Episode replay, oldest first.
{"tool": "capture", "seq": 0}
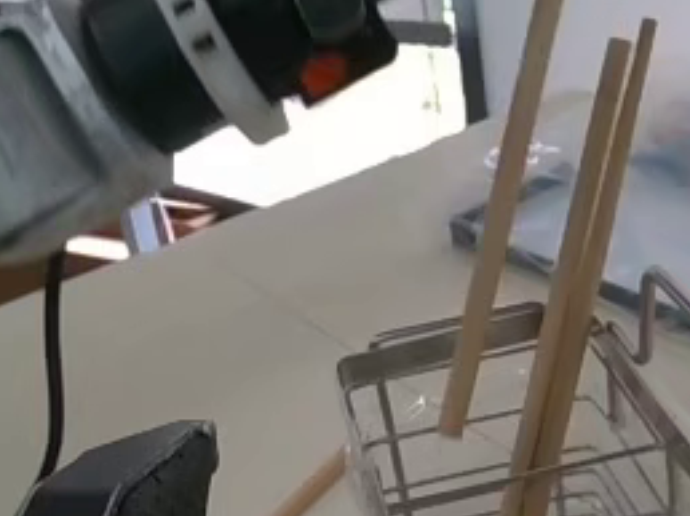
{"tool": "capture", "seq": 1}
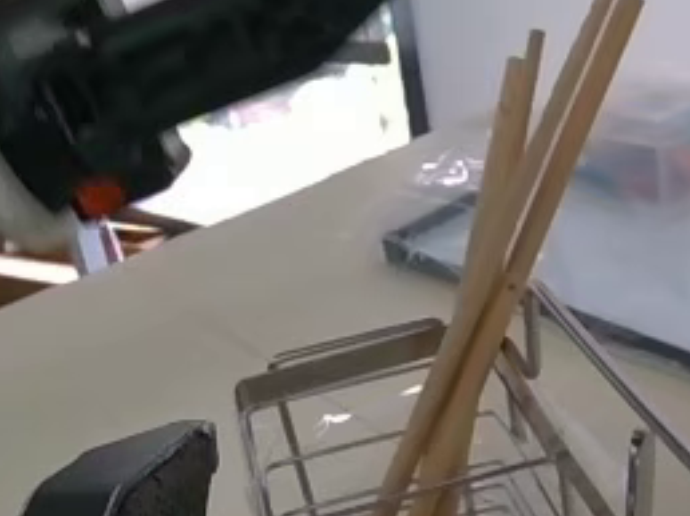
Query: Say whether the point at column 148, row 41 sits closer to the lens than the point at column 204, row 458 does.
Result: no
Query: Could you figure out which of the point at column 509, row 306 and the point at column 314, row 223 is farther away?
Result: the point at column 314, row 223
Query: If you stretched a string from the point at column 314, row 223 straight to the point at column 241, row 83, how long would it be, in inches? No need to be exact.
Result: about 22 inches
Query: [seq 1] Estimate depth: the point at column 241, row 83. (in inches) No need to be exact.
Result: about 11 inches
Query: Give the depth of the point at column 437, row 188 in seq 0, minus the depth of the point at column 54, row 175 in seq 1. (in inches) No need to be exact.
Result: 22 inches
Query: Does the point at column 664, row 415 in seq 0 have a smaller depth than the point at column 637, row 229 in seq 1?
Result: yes
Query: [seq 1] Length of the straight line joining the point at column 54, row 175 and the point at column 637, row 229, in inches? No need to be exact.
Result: about 20 inches
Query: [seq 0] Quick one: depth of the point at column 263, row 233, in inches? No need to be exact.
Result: about 32 inches
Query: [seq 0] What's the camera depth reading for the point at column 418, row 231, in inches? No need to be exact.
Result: about 31 inches
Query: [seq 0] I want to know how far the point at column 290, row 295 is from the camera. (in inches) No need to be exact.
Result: about 29 inches
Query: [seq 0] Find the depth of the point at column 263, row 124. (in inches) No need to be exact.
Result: about 11 inches
